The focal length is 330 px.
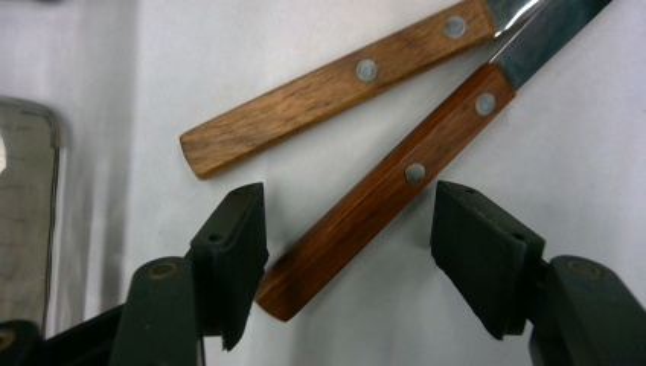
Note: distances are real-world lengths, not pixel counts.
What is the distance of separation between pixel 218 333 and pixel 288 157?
0.190ft

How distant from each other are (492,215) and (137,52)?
11.9 centimetres

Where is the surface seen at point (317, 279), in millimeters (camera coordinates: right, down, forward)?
(-2, 29, 100)

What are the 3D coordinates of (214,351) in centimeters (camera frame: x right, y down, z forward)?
(-3.4, 5.3, 10.3)

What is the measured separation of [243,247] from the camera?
2.86 inches

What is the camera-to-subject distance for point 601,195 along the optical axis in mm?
103

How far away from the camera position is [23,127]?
10.1 centimetres

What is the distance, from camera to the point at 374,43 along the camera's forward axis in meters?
0.095

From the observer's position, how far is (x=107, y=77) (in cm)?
11.3

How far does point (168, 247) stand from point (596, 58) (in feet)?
0.496

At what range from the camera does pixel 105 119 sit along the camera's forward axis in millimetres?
113

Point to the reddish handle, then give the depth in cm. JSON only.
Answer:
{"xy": [381, 206], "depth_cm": 9.7}

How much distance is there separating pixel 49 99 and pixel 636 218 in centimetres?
19.8

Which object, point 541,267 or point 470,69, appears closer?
point 541,267

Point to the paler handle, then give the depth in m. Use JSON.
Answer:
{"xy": [328, 92], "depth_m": 0.097}

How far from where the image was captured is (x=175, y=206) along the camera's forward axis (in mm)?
113

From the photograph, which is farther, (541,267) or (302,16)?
(302,16)

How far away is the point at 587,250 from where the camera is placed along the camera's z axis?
0.104 meters

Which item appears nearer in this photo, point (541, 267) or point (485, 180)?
point (541, 267)
